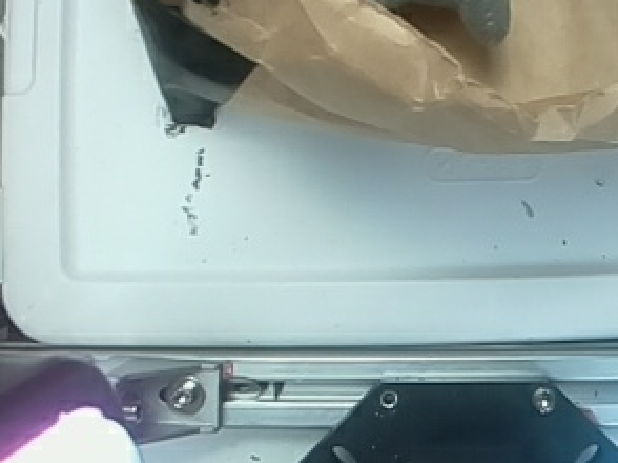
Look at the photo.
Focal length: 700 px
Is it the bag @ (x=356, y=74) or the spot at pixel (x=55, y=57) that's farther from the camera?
the spot at pixel (x=55, y=57)
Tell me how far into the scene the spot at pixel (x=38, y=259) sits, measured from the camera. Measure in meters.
0.301 m
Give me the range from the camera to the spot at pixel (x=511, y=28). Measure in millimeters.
277 mm
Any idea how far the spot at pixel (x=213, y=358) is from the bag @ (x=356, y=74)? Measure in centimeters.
16.0 cm
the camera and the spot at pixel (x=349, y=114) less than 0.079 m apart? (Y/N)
N
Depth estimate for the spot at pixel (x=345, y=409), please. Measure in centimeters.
28.7 cm
